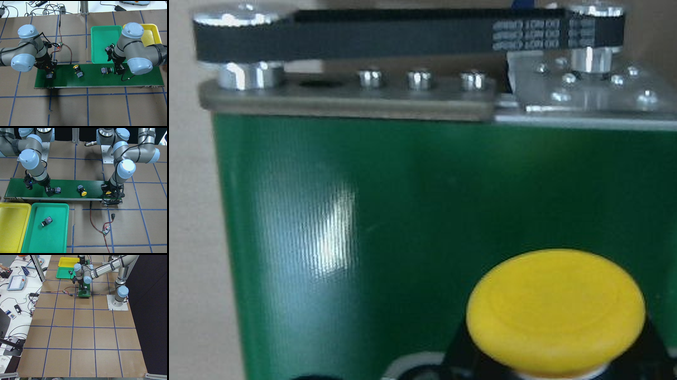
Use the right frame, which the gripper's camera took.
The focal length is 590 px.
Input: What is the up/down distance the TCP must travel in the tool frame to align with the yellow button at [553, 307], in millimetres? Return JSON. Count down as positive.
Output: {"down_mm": -20}
